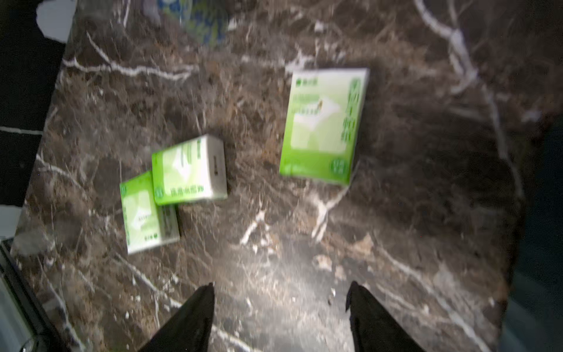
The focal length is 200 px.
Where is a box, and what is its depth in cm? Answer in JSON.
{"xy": [188, 166], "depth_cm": 18.0}
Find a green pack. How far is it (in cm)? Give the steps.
Location: (327, 94)
Endpoints: (287, 115), (358, 127)
Size in the image = √((358 - 287)² + (127 - 115)²) = 72 px
True size ≈ 5.0 cm
Depth = focal length · true size / size in the image = 200 · 5.0 / 72 = 13.9 cm
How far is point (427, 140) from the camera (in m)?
0.139
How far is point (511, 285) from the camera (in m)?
0.122
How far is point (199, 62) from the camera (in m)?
0.216
